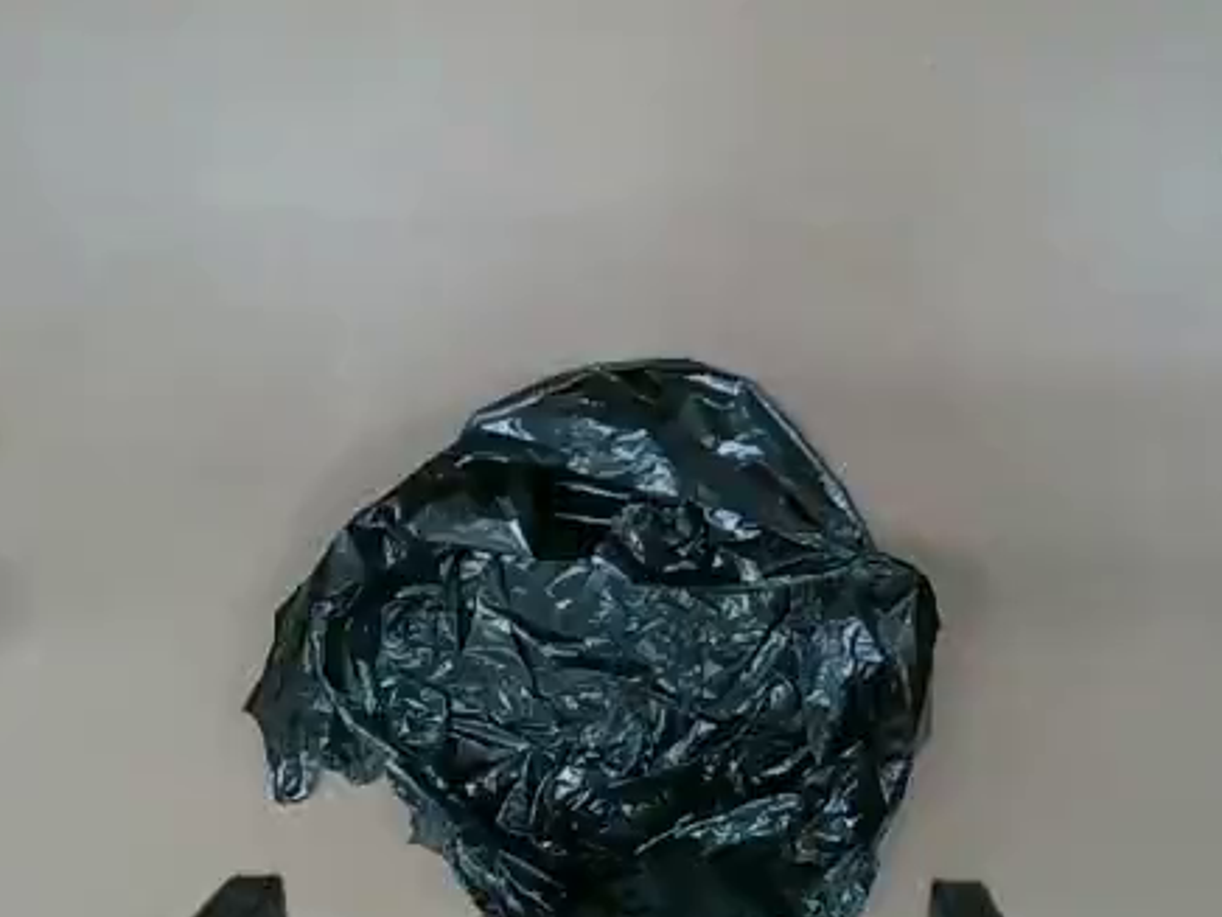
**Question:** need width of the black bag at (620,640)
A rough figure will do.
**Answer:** 34 cm.

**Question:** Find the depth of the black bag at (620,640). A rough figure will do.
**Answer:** 64 cm.

